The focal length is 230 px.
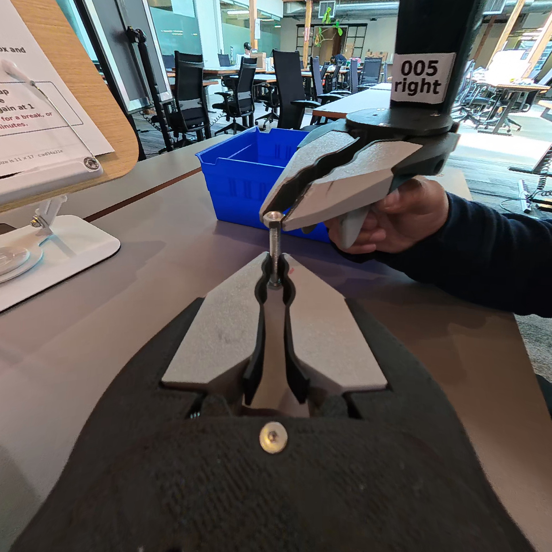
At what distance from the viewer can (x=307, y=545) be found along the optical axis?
37mm

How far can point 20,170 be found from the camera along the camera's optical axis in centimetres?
19.8

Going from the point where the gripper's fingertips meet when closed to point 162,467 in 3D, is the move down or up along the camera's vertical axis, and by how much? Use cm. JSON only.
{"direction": "down", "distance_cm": 5.2}

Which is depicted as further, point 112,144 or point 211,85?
point 211,85

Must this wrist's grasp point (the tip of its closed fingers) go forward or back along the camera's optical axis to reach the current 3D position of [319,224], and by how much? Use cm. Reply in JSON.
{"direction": "forward", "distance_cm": 17.1}

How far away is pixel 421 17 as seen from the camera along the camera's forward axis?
0.140 meters

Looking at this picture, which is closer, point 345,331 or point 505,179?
point 345,331

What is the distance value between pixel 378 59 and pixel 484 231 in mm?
6856

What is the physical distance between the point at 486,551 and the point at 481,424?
19.7 centimetres

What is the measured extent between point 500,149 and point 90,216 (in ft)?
17.447

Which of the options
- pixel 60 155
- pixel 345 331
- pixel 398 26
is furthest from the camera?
pixel 60 155

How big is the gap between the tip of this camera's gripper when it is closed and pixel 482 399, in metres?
0.207

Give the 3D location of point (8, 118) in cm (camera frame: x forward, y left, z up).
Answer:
(19.8, 22.9, 13.5)

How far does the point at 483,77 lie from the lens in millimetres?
4418

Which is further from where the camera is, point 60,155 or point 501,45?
point 501,45

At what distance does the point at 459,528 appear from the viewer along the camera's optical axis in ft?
0.127

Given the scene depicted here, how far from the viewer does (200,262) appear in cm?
30.6

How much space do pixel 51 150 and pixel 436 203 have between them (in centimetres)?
34.2

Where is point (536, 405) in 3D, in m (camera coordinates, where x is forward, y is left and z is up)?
(0.186, -0.209, -0.104)

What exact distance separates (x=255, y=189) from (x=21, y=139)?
0.745 feet

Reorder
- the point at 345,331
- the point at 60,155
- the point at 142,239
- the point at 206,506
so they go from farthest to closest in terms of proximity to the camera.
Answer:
the point at 142,239
the point at 60,155
the point at 345,331
the point at 206,506

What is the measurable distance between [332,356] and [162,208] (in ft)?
1.412

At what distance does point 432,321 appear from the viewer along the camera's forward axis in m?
0.245

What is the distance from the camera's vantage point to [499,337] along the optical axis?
23.4 cm

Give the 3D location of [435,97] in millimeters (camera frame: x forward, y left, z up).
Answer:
(165, -114, 128)

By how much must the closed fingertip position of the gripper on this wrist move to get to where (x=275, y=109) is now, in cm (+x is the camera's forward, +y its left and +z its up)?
(426.9, 0.2, 316.1)

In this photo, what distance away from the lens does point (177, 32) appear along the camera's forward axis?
196.38 inches
